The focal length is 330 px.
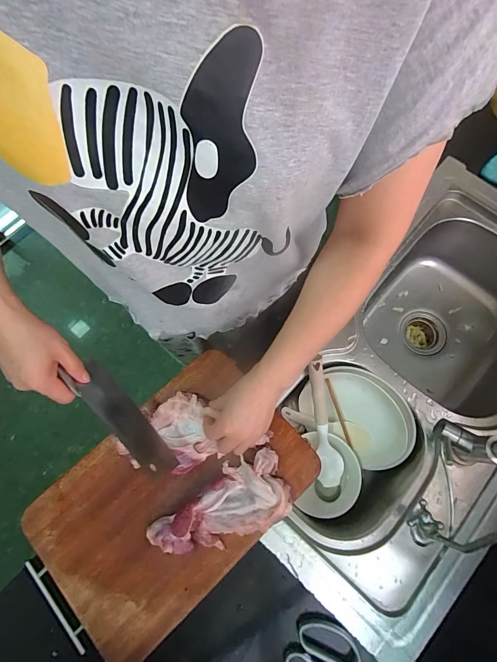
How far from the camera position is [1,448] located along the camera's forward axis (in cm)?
120.5

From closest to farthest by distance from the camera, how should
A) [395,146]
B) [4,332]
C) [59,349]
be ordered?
[395,146] < [4,332] < [59,349]

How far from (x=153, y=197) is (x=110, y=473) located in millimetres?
438

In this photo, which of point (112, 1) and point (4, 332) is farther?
point (4, 332)

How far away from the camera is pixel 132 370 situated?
1.316 m

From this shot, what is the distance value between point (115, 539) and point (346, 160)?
550 mm

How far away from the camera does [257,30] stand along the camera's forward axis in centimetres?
16.4

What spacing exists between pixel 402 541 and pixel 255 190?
566mm

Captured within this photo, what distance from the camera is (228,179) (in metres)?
0.225

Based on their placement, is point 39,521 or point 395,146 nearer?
point 395,146

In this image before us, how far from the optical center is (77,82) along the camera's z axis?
174 millimetres

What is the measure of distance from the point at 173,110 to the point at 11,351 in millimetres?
319

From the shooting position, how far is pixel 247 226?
0.914ft

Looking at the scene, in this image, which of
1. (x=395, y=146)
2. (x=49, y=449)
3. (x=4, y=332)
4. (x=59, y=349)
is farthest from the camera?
(x=49, y=449)

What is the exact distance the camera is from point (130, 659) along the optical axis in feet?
1.400

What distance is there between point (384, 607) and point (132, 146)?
643 mm

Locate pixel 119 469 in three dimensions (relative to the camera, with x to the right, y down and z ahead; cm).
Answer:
(-19.9, 21.5, 50.6)

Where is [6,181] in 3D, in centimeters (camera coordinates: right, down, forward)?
(-18.7, -11.6, 25.3)

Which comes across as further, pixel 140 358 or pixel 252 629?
pixel 140 358

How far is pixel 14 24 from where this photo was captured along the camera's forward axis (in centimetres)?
15.1

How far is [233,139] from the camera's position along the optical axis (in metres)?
0.200

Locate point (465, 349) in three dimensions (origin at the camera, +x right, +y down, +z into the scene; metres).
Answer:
(0.502, 0.043, 0.759)

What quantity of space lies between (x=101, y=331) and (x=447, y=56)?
1.375 metres
